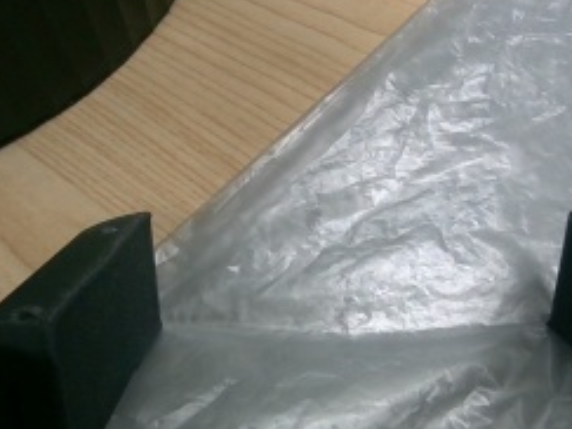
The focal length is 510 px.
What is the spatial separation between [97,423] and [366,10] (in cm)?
12.2

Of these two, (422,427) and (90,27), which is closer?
(422,427)

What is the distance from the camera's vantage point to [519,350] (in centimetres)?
9.4

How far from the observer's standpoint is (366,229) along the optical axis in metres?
0.109

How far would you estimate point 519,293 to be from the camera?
0.100 m

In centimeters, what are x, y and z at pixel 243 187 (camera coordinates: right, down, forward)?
(-0.9, -0.6, 11.6)

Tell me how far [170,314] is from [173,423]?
2.7cm

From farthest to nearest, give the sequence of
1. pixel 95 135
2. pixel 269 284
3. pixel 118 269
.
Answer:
1. pixel 95 135
2. pixel 269 284
3. pixel 118 269

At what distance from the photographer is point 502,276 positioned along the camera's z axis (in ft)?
0.335

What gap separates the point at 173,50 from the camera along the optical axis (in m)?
0.138

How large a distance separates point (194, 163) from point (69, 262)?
5.3cm

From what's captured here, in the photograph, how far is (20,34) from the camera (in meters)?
0.105

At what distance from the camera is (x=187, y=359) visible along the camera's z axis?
8.7cm

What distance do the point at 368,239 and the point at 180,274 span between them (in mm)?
40

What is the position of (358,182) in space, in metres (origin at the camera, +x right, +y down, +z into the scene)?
(0.016, -0.007, 0.114)

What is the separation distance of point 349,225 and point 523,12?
8.3 centimetres

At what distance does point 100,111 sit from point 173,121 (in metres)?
0.019

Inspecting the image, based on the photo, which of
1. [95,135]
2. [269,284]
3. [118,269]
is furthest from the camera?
[95,135]

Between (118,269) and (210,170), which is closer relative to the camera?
(118,269)

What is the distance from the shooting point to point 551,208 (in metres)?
0.109

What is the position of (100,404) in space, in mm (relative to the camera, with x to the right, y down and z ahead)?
(-25, 26, 70)

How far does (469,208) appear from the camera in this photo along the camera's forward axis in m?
0.109

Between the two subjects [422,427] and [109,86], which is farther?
[109,86]
